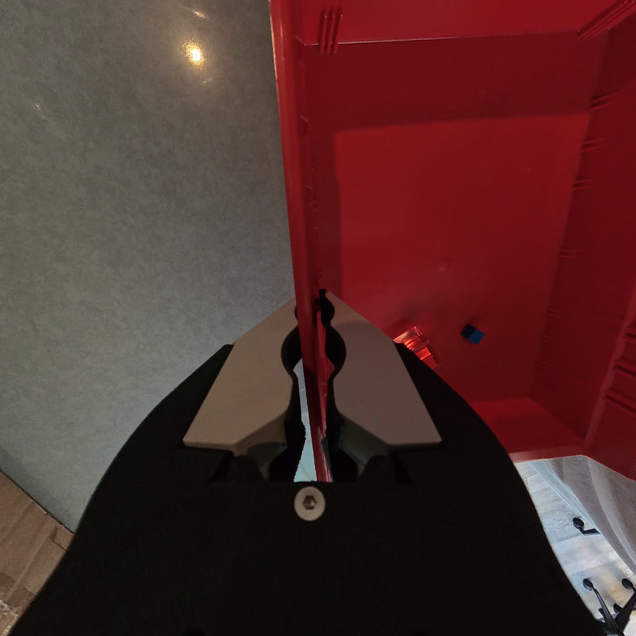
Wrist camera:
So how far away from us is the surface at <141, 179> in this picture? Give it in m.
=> The surface at <141, 179> sits about 0.169 m away.
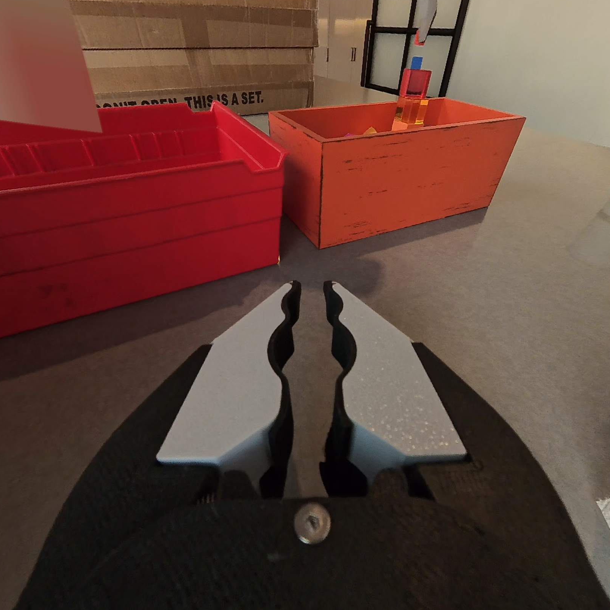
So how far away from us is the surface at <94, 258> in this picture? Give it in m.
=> The surface at <94, 258> sits about 0.218 m away.
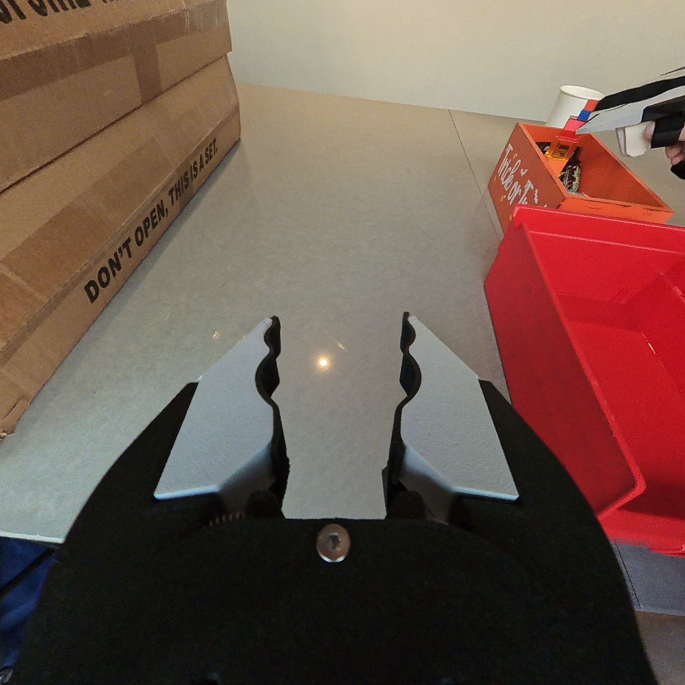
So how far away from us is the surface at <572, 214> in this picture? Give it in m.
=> The surface at <572, 214> sits about 0.307 m away.
